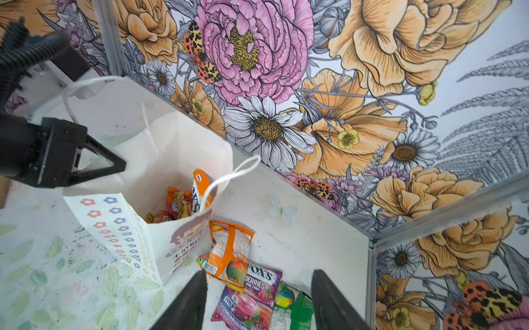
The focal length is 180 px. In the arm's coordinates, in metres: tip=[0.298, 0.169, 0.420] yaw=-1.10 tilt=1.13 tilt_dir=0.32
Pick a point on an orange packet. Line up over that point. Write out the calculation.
Orange packet: at (224, 263)
Going straight down, the gripper lands at: (197, 313)
Error right in the image ≈ 0.040 m
Error up in the image ≈ 0.088 m
Image right, in the arm's axes = (cos(yaw), sin(yaw)) = (cos(-1.10), sin(-1.10)) = (0.454, -0.891)
Image up, in the arm's axes = (-sin(yaw), cos(yaw)) = (0.891, 0.454)
Move = error right · image right + error up · image up = 0.040 · (0.454, -0.891) + 0.088 · (0.891, 0.454) = (0.097, 0.004) m
New position = tip + move = (0.298, 0.169) + (0.097, 0.004) = (0.395, 0.173) m
Length of the move = √(0.097² + 0.004²) = 0.097 m
Lined up already (within 0.02 m)? 0.097 ≥ 0.02, so no
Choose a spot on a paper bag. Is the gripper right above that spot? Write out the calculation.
Paper bag: at (175, 148)
Going straight down, the gripper lands at: (197, 313)
Error right in the image ≈ -0.105 m
Error up in the image ≈ 0.249 m
Image right, in the arm's axes = (cos(yaw), sin(yaw)) = (cos(-1.10), sin(-1.10)) = (0.454, -0.891)
Image up, in the arm's axes = (-sin(yaw), cos(yaw)) = (0.891, 0.454)
Move = error right · image right + error up · image up = -0.105 · (0.454, -0.891) + 0.249 · (0.891, 0.454) = (0.174, 0.207) m
New position = tip + move = (0.298, 0.169) + (0.174, 0.207) = (0.472, 0.376) m
Length of the move = √(0.174² + 0.207²) = 0.270 m
Lined up (within 0.02 m)? 0.270 ≥ 0.02, so no
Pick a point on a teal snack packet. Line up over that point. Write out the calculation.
Teal snack packet: at (293, 312)
Going straight down, the gripper lands at: (197, 313)
Error right in the image ≈ 0.207 m
Error up in the image ≈ 0.001 m
Image right, in the arm's axes = (cos(yaw), sin(yaw)) = (cos(-1.10), sin(-1.10)) = (0.454, -0.891)
Image up, in the arm's axes = (-sin(yaw), cos(yaw)) = (0.891, 0.454)
Move = error right · image right + error up · image up = 0.207 · (0.454, -0.891) + 0.001 · (0.891, 0.454) = (0.095, -0.184) m
New position = tip + move = (0.298, 0.169) + (0.095, -0.184) = (0.393, -0.015) m
Length of the move = √(0.095² + (-0.184)²) = 0.207 m
Lined up already (within 0.02 m)? 0.207 ≥ 0.02, so no
